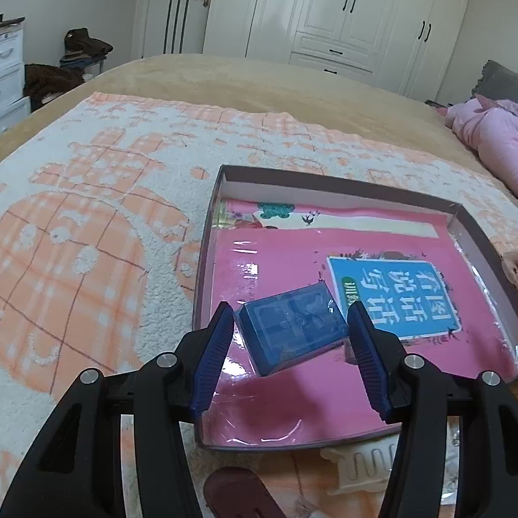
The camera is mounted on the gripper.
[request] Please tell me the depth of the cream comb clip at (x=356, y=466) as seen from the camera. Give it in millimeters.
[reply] 93 millimeters
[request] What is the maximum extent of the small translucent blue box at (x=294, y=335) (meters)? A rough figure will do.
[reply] 0.04 meters
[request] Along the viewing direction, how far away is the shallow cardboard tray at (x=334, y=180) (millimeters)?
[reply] 271 millimeters
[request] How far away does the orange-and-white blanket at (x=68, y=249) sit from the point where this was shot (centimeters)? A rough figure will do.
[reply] 17 centimeters
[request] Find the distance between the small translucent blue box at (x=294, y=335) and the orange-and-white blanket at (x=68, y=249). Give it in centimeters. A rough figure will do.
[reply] 20 centimeters
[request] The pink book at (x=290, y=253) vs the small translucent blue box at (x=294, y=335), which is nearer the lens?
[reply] The small translucent blue box
